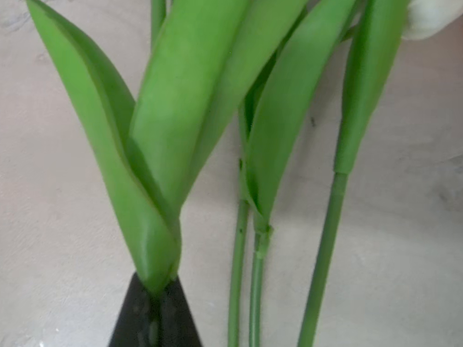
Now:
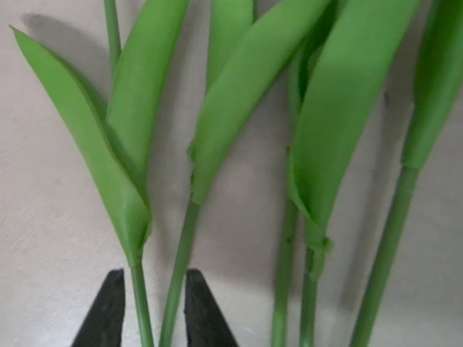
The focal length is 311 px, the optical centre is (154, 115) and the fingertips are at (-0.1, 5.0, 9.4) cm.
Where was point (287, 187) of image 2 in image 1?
[241, 189]
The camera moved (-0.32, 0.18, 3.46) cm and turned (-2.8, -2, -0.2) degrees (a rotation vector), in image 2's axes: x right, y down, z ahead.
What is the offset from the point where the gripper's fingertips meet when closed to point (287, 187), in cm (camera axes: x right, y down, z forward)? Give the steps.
Match in image 1: (241, 189)
Lens distortion: small
Without the rotation = (241, 189) rotated by (2.8, 2, 0.2) degrees = (252, 174)
Disparity in x = 252 - 287 = -35 px
Pixels from centre = 252 - 154 = 98 px
Depth = (focal length × move right - pixels from centre × move ahead) / disparity = (311 × (-0.32) - 98 × 3.46) / (-35) = (-99.52 - 339.08) / (-35) = -438.6 / (-35) = 12.5 cm
Right of the camera ≈ 5.4 cm
Down from the camera ≈ 2.7 cm
Offset = (right, down, depth) - fingertips = (5.4, 2.7, 12.5) - (-0.1, 5.0, 9.4) = (5.5, -2.3, 3.1) cm
Between the fingers? no
